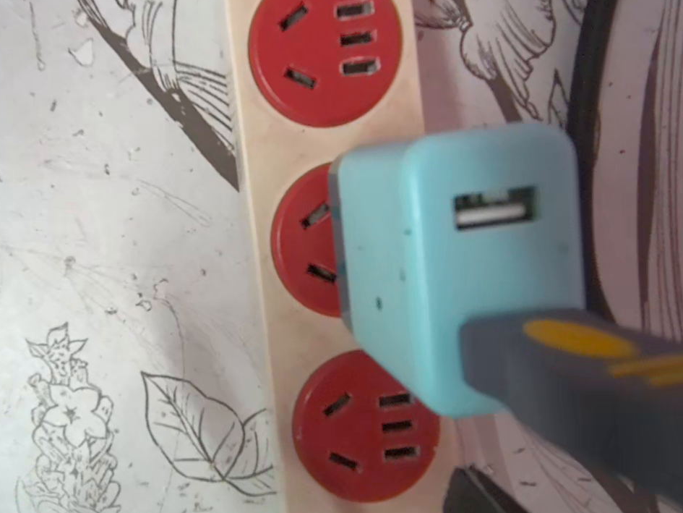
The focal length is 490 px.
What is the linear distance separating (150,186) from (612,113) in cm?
14.3

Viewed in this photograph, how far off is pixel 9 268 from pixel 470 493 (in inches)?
5.21

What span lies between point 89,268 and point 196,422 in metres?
0.057

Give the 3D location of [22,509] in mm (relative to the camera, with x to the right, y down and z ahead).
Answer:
(-102, 77, 140)

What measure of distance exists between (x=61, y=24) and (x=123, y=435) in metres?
0.121

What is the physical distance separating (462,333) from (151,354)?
0.104 metres

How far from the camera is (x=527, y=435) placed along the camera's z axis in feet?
0.590

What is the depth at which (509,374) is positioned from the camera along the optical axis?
6.8 centimetres

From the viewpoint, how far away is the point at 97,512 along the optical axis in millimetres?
147

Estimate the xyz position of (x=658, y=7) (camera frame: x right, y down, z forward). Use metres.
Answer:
(0.091, -0.071, 0.174)

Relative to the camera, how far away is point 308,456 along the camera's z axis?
0.132m

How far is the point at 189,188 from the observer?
0.469 feet

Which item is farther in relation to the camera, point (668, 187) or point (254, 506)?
point (668, 187)

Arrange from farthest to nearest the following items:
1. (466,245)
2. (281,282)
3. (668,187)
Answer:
(668,187) → (281,282) → (466,245)

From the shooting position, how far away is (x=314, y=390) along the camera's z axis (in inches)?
5.14

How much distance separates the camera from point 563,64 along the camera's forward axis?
0.551ft

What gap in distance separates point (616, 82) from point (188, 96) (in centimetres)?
13.0

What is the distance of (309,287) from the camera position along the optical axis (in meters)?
0.126

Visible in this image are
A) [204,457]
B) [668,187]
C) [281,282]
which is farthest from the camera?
[668,187]

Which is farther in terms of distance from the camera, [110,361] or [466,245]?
[110,361]

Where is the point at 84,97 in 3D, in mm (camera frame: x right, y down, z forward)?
(-77, -45, 132)

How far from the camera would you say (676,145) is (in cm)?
18.1
